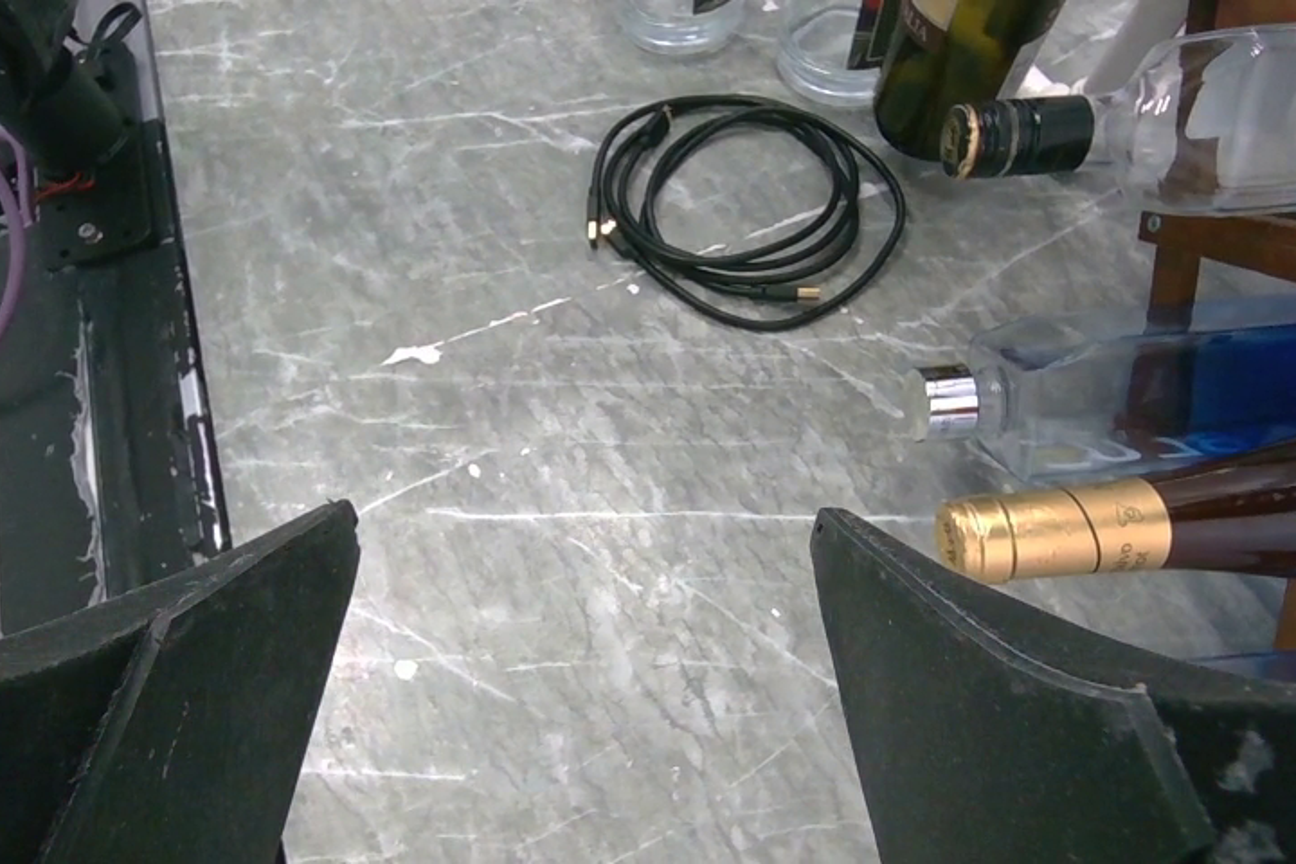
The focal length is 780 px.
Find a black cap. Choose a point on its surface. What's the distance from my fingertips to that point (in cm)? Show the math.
Where the fingertips would meet: pixel (579, 526), depth ≈ 14.9 cm
Black cap: pixel (1021, 135), depth ≈ 29.3 cm
Ahead = object depth - fingertip depth = 29.3 - 14.9 = 14.4 cm
Right of the fingertips ≈ 16.2 cm
Down from the fingertips ≈ -12.9 cm
Distance = √(ahead² + right² + down²) = √(14.4² + 16.2² + (-12.9)²) = 25.2 cm
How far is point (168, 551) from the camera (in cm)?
41.2
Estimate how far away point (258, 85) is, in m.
0.558
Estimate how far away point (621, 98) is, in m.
0.528
